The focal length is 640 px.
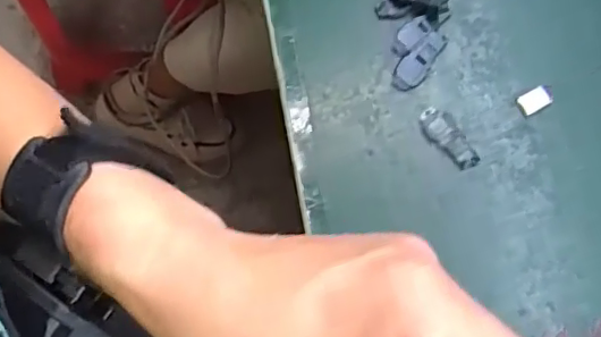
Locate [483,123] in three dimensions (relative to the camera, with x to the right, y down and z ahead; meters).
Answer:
(0.102, -0.025, 0.355)

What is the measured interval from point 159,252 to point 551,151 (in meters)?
0.232

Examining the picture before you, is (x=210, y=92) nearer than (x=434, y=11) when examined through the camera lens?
No

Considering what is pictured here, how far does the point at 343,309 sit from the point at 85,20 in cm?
111.3

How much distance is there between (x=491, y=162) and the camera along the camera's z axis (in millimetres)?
348

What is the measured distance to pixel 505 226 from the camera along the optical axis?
33.9 centimetres

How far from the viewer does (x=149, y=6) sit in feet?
3.658

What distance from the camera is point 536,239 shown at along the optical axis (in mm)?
336

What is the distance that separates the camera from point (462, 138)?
352mm

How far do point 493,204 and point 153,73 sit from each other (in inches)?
24.74

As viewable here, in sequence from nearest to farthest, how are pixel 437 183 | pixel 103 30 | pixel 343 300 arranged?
1. pixel 343 300
2. pixel 437 183
3. pixel 103 30

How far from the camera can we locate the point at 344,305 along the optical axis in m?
0.183

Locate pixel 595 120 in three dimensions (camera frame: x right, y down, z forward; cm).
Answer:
(16.1, -2.6, 34.9)

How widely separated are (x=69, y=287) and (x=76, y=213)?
0.036m

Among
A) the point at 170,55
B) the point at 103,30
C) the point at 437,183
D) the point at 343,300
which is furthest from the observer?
the point at 103,30

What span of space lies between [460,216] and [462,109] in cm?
6.0

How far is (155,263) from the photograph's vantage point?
0.684 feet

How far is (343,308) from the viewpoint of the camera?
0.183 metres

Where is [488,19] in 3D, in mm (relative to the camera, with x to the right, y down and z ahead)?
(110, -87, 374)

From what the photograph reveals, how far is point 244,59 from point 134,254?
0.650m

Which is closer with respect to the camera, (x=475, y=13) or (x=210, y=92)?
(x=475, y=13)

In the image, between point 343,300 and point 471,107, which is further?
point 471,107

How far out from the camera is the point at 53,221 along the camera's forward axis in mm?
227
